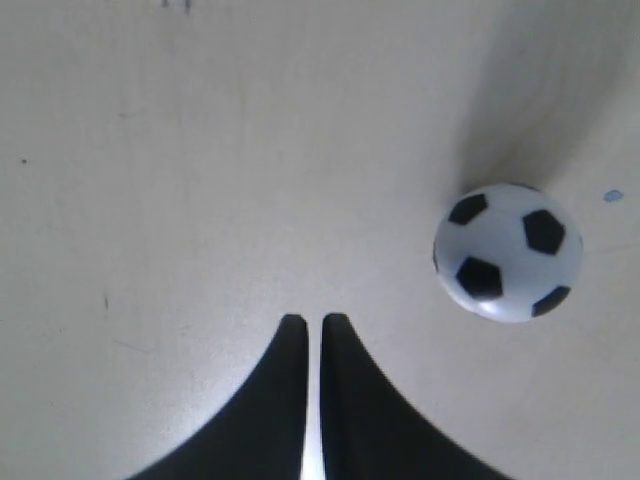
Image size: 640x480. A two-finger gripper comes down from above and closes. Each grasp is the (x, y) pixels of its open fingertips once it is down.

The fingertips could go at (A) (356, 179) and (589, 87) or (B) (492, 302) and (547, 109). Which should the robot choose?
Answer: B

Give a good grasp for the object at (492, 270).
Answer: [[392, 249], [606, 183]]

